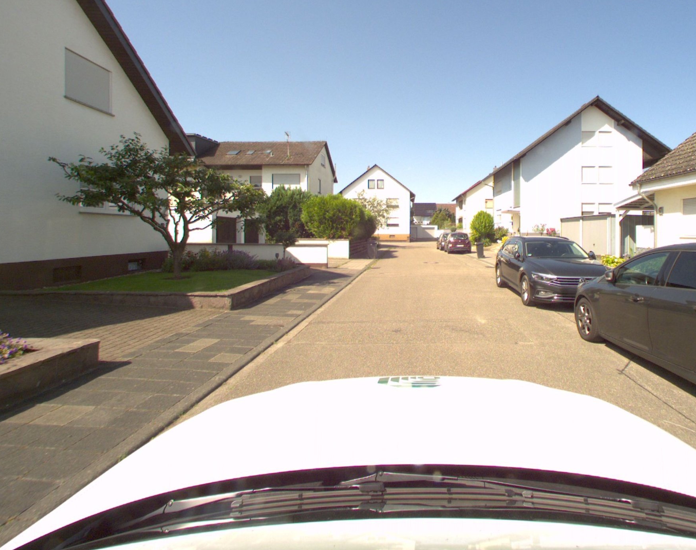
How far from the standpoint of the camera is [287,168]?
33.7 metres

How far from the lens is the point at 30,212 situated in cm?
962

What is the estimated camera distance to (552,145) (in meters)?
26.4

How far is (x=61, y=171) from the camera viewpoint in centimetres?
1027

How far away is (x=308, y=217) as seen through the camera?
22.8m

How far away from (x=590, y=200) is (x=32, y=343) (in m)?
31.4

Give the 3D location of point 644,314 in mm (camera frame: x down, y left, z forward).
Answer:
(433, -3159, 3731)

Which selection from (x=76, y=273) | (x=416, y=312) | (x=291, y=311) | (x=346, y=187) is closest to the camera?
(x=416, y=312)

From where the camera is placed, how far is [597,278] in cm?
491

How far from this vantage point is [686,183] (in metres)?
10.1

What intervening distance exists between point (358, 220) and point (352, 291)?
1217 cm

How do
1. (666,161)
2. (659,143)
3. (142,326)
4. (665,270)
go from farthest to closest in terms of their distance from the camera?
(659,143), (666,161), (142,326), (665,270)

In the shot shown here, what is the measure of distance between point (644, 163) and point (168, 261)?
3486cm

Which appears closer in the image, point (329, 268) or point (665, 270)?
point (665, 270)

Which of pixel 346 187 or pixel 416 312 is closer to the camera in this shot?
pixel 416 312

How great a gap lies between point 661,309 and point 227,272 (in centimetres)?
1082

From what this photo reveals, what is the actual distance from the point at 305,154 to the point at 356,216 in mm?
15600

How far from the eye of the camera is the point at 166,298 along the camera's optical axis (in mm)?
8226

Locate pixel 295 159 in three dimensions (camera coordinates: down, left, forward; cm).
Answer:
(-1009, 441, 3392)

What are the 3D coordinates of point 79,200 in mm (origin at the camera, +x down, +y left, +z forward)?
(-1639, 5665, 9089)

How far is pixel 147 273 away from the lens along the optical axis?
12581 millimetres

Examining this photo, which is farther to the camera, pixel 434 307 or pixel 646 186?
pixel 646 186

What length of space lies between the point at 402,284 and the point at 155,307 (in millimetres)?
6151
